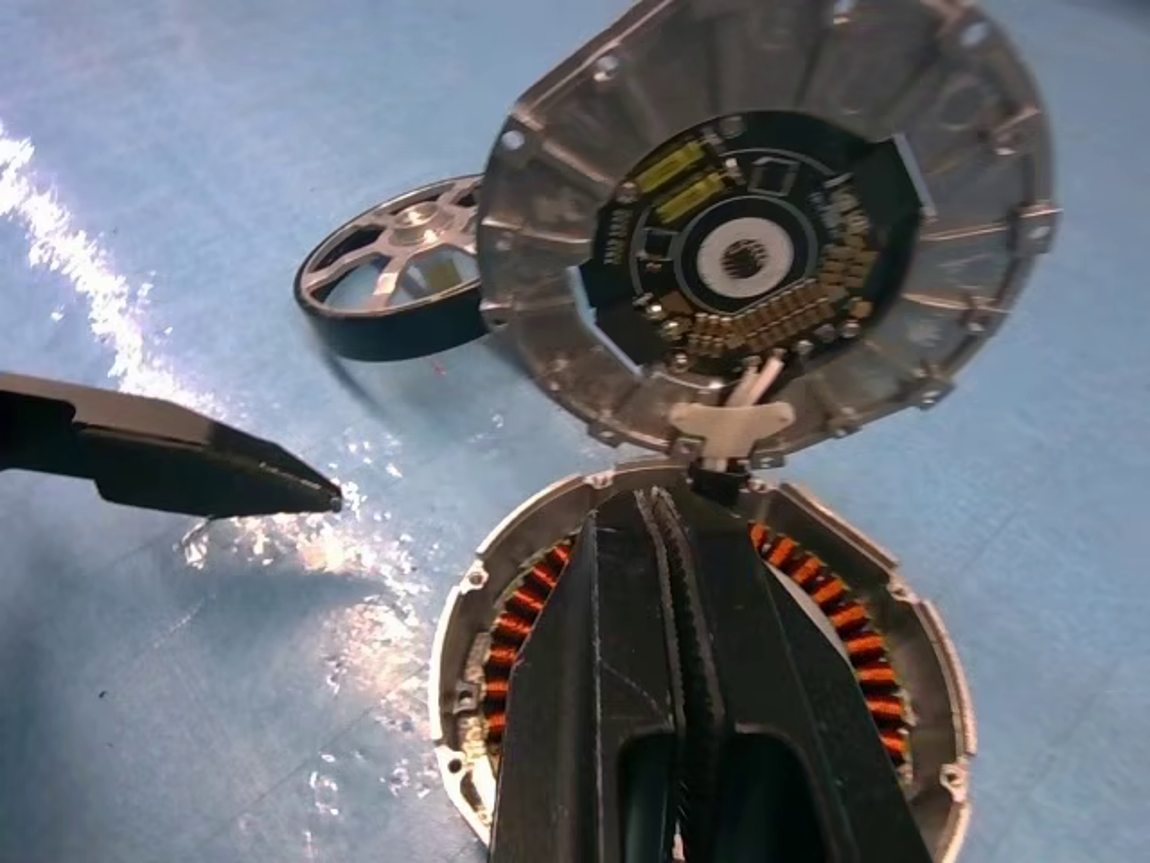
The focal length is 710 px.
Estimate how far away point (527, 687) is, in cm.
6.4
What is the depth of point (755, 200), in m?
0.119
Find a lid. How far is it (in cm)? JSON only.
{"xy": [773, 223], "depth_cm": 12.2}
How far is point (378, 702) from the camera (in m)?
0.161
